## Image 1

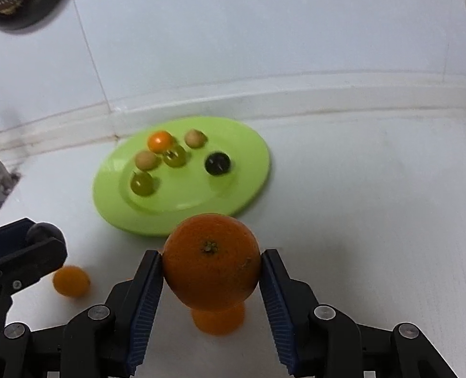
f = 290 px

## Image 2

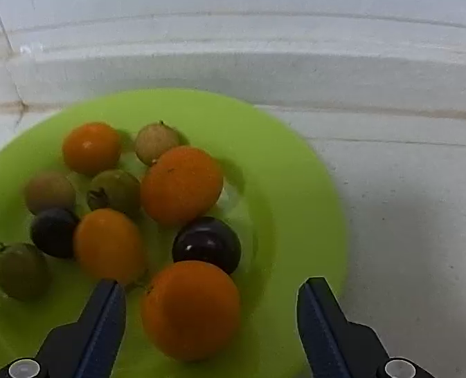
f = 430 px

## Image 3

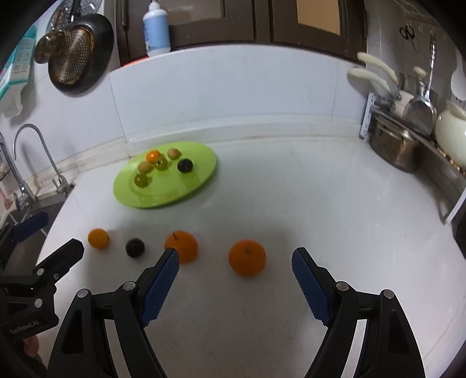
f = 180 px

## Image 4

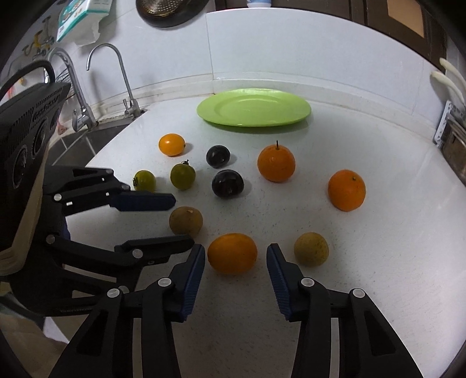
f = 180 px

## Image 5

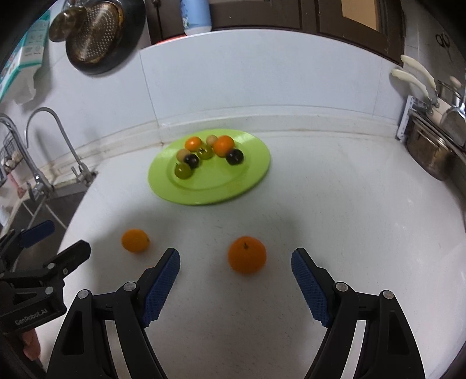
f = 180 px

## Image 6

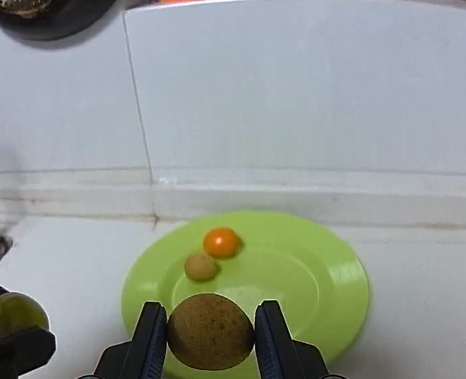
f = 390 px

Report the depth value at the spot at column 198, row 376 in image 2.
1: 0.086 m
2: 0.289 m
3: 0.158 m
3: 0.158 m

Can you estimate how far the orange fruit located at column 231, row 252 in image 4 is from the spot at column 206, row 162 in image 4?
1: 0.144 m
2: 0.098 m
1: 0.144 m

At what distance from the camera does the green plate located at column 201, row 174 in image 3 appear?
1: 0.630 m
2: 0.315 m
2: 0.315 m

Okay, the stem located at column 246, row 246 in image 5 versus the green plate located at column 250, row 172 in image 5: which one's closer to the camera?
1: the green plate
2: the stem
2: the stem

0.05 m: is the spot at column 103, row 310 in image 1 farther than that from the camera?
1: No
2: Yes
2: Yes

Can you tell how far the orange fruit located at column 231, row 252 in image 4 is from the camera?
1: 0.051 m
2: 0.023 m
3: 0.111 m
3: 0.111 m

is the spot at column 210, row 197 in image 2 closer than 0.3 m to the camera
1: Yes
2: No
1: Yes

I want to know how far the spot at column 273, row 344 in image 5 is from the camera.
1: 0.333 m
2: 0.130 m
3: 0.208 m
2: 0.130 m

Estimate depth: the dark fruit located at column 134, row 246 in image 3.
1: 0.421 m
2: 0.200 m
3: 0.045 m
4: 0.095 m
2: 0.200 m

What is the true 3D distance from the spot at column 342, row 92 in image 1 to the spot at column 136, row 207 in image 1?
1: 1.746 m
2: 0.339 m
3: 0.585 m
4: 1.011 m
2: 0.339 m

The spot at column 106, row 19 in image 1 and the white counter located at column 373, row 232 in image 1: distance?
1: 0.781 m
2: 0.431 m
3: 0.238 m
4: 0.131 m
2: 0.431 m

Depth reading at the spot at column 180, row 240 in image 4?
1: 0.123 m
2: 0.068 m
1: 0.123 m

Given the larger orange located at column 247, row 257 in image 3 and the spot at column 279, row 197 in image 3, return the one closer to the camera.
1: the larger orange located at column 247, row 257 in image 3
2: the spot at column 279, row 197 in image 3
1: the larger orange located at column 247, row 257 in image 3

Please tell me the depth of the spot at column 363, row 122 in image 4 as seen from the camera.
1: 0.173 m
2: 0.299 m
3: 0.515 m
2: 0.299 m

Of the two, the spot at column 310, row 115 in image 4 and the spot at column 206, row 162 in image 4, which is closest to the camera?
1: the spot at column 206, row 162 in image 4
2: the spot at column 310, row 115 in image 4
1: the spot at column 206, row 162 in image 4

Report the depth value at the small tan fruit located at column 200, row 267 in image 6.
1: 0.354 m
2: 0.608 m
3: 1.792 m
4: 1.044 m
1: 0.354 m

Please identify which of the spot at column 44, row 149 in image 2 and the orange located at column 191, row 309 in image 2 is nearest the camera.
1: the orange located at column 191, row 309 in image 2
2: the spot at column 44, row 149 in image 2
1: the orange located at column 191, row 309 in image 2

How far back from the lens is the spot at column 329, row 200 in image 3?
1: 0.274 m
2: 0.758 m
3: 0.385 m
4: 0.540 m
1: 0.274 m

